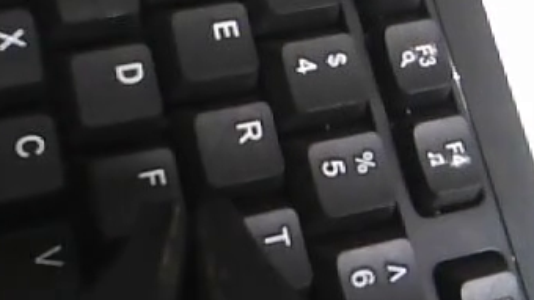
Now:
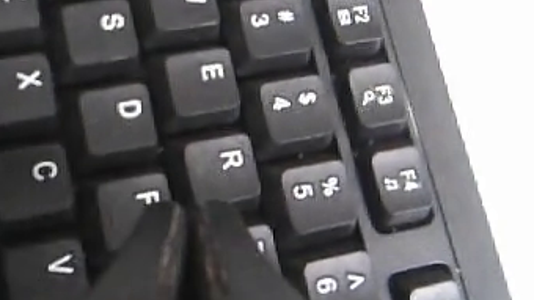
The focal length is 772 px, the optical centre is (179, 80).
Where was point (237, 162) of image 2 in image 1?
[256, 134]
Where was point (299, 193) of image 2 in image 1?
[328, 171]
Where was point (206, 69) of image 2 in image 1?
[219, 27]
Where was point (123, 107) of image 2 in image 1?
[122, 71]
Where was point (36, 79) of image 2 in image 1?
[19, 39]
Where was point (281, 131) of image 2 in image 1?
[307, 97]
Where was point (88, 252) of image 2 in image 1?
[82, 241]
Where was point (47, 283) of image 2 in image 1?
[34, 278]
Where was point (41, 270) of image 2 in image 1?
[27, 263]
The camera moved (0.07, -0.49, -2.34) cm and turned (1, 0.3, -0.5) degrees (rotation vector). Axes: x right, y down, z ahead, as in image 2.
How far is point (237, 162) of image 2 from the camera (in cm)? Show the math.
Match in image 1: (256, 134)
Lens distortion: small
Corrected for the turn = (256, 134) rotated by (-1, -0.3, 0.5) degrees = (251, 148)
Shift in x = 251 − 237 = 14 px
Pixels from centre = 251 − 179 = 72 px
Depth = (focal length × move right − pixels from centre × move ahead) / shift = (772 × 0.07 − 72 × (-2.34)) / 14 = (54.04 − (-168.48)) / 14 = 222.52 / 14 = 15.9 cm
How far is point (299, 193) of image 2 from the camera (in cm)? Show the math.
Match in image 1: (328, 171)
Lens distortion: small
Corrected for the turn = (328, 171) rotated by (-1, -0.3, 0.5) degrees = (323, 186)
Shift in x = 323 − 299 = 24 px
Pixels from centre = 323 − 179 = 144 px
Depth = (focal length × move right − pixels from centre × move ahead) / shift = (772 × 0.07 − 144 × (-2.34)) / 24 = (54.04 − (-336.96)) / 24 = 391 / 24 = 16.3 cm
